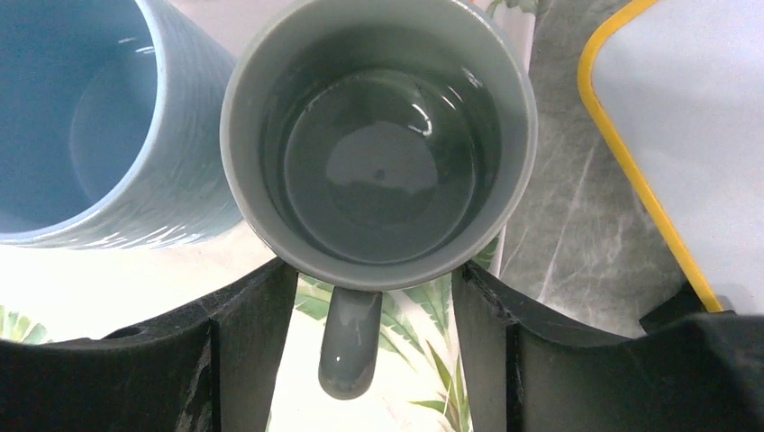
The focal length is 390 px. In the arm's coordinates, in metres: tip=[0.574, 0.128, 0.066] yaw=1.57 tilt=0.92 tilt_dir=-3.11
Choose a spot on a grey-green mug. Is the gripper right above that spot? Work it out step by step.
Grey-green mug: at (377, 126)
Going straight down, the gripper lands at: (374, 263)
Offset right in the image ~ 0.002 m
Offset up in the image ~ 0.049 m
Image right, in the arm's axes = (cos(yaw), sin(yaw)) = (cos(1.57), sin(1.57)) = (0.001, 1.000)
Image up, in the arm's axes = (-sin(yaw), cos(yaw)) = (-1.000, 0.001)
Move = offset right * image right + offset up * image up = 0.002 * (0.001, 1.000) + 0.049 * (-1.000, 0.001) = (-0.049, 0.002) m
Target = tip + move = (0.574, 0.128) + (-0.049, 0.002) = (0.525, 0.130) m
Length of the move = sqrt((-0.049)**2 + 0.002**2) = 0.049 m
Lined up (within 0.02 m)? 0.049 >= 0.02, so no
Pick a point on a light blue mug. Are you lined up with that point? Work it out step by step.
Light blue mug: at (115, 71)
Going straight down, the gripper lands at: (374, 263)
Offset right in the image ~ -0.122 m
Offset up in the image ~ 0.086 m
Image right, in the arm's axes = (cos(yaw), sin(yaw)) = (cos(1.57), sin(1.57)) = (0.001, 1.000)
Image up, in the arm's axes = (-sin(yaw), cos(yaw)) = (-1.000, 0.001)
Move = offset right * image right + offset up * image up = -0.122 * (0.001, 1.000) + 0.086 * (-1.000, 0.001) = (-0.086, -0.122) m
Target = tip + move = (0.574, 0.128) + (-0.086, -0.122) = (0.488, 0.006) m
Length of the move = sqrt((-0.086)**2 + (-0.122)**2) = 0.149 m
Lined up (within 0.02 m)? 0.149 >= 0.02, so no
